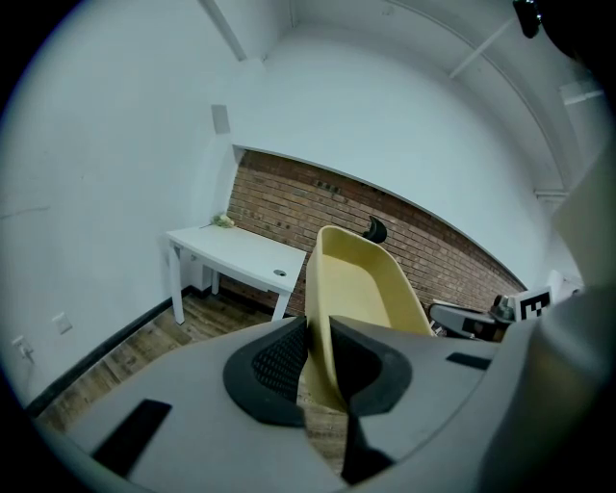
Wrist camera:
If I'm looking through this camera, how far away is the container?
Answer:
about 0.171 metres
